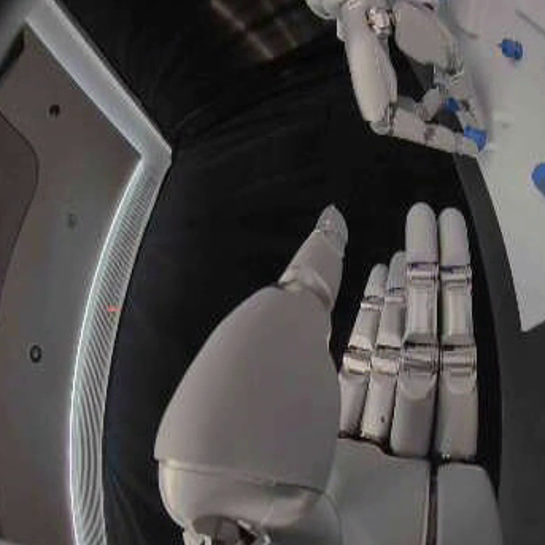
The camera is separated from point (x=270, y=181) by 101 cm.
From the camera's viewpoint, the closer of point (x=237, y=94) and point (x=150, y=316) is point (x=150, y=316).
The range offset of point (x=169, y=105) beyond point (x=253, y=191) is 34 cm.
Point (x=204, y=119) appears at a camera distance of 150 cm.
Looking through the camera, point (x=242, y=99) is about 144 cm away.
